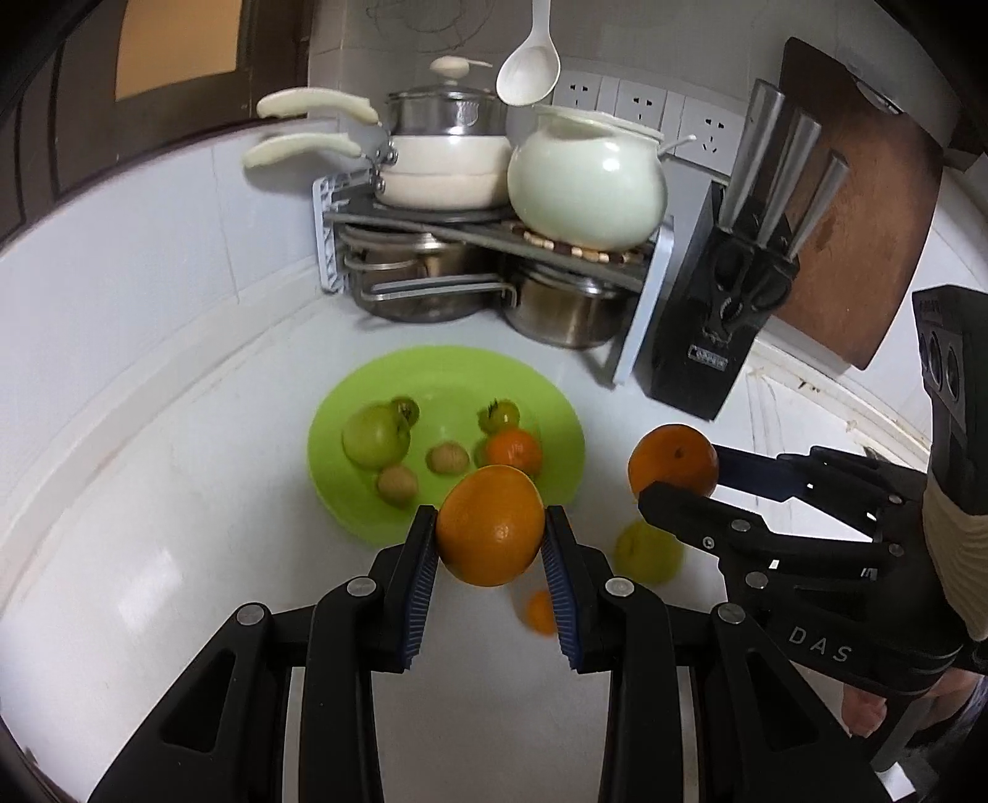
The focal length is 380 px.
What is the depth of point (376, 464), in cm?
26.0
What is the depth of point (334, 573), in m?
0.223
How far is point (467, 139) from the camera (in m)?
0.313
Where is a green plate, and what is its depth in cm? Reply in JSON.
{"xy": [451, 380], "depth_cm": 35.8}
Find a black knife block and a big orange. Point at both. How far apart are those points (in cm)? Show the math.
Black knife block: pixel (732, 283), depth ≈ 26.2 cm
Big orange: pixel (492, 519), depth ≈ 9.9 cm
Offset across the image ≈ 25.2 cm
Depth offset = 26.2 - 9.9 = 16.3 cm
Straight-line distance = √(offset across the image² + depth offset²) = √(25.2² + 16.3²) = 30.0 cm
